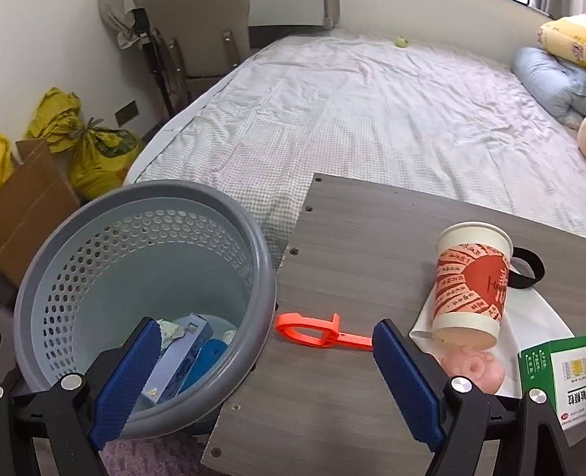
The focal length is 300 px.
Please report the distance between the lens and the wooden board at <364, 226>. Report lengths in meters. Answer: 0.293 m from the camera.
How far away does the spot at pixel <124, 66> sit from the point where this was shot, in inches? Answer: I'd say 47.4 in.
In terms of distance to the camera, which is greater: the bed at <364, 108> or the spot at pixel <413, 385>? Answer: Looks like the bed at <364, 108>.
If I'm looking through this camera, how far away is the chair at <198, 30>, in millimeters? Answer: About 968 mm.
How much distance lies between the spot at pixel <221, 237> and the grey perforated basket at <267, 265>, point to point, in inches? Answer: Somewhere around 4.1 in.
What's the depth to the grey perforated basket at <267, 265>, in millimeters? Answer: Approximately 237 mm.
